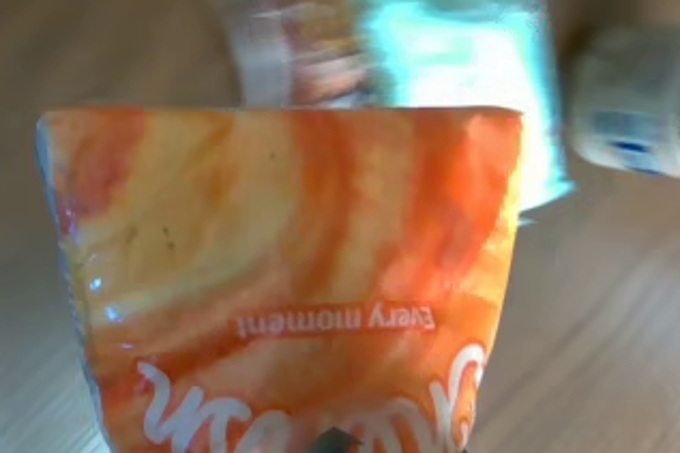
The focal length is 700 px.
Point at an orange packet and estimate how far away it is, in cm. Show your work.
Position in the image: (288, 237)
Edges: (86, 357), (485, 357)
Size in the image = 485 − 86 = 399 px
Physical size ≈ 4.0 cm
Distance from the camera = focal length × physical size ÷ size in the image = 700 × 4.0 ÷ 399 = 7.0 cm
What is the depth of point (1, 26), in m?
0.207
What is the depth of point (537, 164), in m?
0.292
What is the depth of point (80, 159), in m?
0.067
